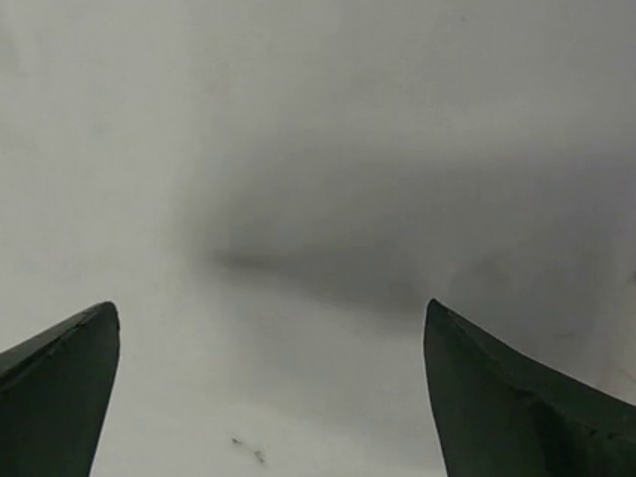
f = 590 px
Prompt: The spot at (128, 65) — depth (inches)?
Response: Approx. 7.7 in.

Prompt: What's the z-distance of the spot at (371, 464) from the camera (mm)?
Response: Approx. 244 mm.

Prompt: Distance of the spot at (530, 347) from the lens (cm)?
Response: Approx. 21.0 cm.

